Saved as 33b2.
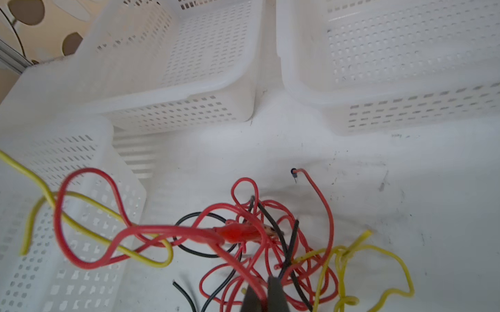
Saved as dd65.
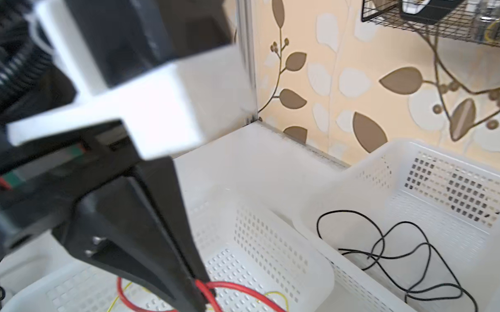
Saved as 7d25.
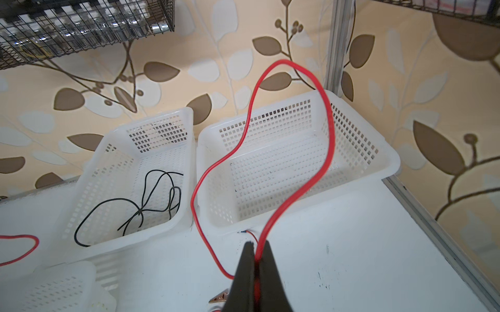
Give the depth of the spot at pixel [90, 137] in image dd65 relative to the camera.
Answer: 126 millimeters.
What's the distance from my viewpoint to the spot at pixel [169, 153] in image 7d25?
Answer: 552 millimeters.
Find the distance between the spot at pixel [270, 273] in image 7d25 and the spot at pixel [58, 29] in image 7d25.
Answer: 388 millimeters.
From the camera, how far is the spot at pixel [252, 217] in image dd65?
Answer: 445 millimeters.
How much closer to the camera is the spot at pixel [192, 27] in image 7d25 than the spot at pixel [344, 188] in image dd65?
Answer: 82 millimeters.
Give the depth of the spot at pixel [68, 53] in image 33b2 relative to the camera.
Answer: 662 millimeters.
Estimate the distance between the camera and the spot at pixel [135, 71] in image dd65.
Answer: 73 millimeters.
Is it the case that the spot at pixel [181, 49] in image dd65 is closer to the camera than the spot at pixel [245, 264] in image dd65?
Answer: Yes.
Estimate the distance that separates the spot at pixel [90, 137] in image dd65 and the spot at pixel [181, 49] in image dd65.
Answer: 80 millimeters.
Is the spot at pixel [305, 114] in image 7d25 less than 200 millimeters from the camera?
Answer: No.
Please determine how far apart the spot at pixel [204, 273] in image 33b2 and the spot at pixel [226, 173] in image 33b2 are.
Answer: 107 millimeters.
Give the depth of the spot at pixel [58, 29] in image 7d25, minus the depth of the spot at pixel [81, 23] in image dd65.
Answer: 163 millimeters.
